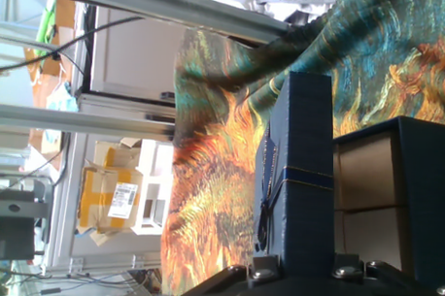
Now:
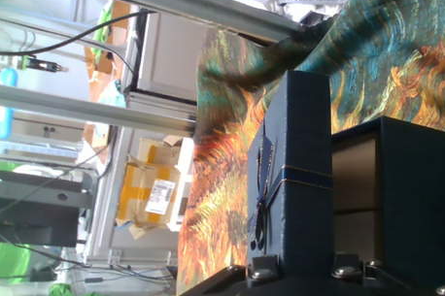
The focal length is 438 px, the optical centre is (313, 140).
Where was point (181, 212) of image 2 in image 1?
[145, 214]
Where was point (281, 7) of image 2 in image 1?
[261, 6]
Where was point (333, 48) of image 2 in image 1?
[327, 47]
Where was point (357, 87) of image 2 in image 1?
[352, 85]
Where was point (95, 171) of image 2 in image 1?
[48, 178]
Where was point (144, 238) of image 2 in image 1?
[107, 243]
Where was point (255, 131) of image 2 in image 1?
[242, 132]
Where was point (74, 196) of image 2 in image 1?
[27, 206]
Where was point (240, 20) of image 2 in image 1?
[230, 23]
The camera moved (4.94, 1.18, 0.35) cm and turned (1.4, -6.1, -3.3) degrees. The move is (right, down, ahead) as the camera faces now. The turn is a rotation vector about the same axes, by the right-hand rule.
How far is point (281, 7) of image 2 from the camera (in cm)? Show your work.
In image 1: (261, 6)
Lens distortion: small
Corrected for the turn = (261, 6) rotated by (-1.4, 6.1, 3.3) degrees = (315, 17)
Disparity in x = 315 - 281 = 34 px
Pixels from centre = 315 - 313 = 2 px
Depth = (focal length * move right - pixels from centre * move ahead) / disparity = (438 * 4.94 - 2 * 0.35) / 34 = (2163.72 - 0.7) / 34 = 2163.02 / 34 = 63.6 cm
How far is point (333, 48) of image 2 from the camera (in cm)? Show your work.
In image 1: (327, 47)
Lens distortion: small
Corrected for the turn = (327, 47) rotated by (-1.4, 6.1, 3.3) degrees = (379, 60)
Disparity in x = 379 - 333 = 46 px
Pixels from centre = 379 - 313 = 66 px
Depth = (focal length * move right - pixels from centre * move ahead) / disparity = (438 * 4.94 - 66 * 0.35) / 46 = (2163.72 - 23.1) / 46 = 2140.62 / 46 = 46.5 cm
